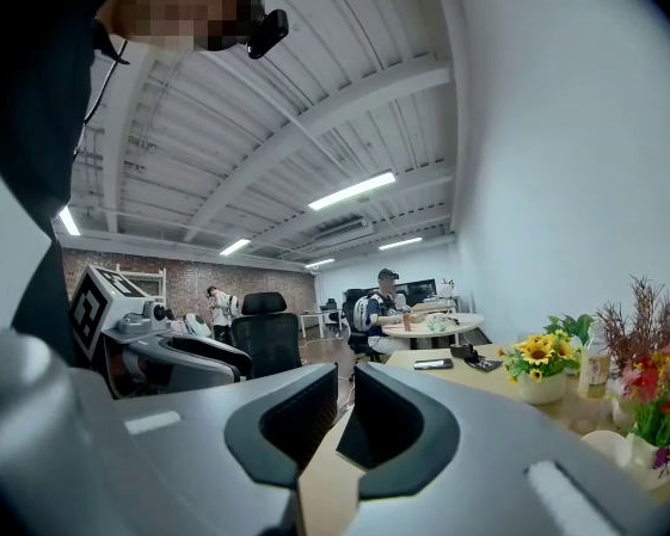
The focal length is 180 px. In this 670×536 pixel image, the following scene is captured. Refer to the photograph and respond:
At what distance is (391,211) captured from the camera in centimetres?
406.2

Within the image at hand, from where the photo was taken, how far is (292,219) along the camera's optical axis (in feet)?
12.681

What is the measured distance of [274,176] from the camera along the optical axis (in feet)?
8.132

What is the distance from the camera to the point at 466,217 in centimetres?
275.1

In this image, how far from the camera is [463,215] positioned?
2885mm

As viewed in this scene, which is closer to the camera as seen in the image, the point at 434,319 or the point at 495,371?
the point at 495,371

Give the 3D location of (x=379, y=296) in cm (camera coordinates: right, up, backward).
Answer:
(53.0, -34.5, -208.6)

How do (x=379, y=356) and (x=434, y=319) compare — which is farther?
(x=379, y=356)

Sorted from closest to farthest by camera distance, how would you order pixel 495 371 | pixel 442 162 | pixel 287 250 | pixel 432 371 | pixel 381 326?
1. pixel 495 371
2. pixel 432 371
3. pixel 381 326
4. pixel 442 162
5. pixel 287 250

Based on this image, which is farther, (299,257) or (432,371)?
(299,257)

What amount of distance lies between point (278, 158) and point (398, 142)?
1572 mm

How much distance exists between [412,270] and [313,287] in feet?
9.875

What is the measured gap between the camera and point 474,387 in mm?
404

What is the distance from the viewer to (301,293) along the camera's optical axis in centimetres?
562.6

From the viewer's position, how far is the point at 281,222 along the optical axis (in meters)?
4.010

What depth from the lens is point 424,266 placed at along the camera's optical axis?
4.626m

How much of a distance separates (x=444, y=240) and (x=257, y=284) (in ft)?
18.116

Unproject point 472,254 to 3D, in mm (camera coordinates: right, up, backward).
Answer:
(2681, 275, -2938)

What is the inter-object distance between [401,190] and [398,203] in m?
1.061

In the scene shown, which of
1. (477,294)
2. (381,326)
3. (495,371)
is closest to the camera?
(495,371)

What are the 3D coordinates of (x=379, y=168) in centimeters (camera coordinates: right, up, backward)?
(68.2, 158.2, -258.6)

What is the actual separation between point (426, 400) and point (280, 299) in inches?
58.94

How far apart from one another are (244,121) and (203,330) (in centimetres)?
252.1
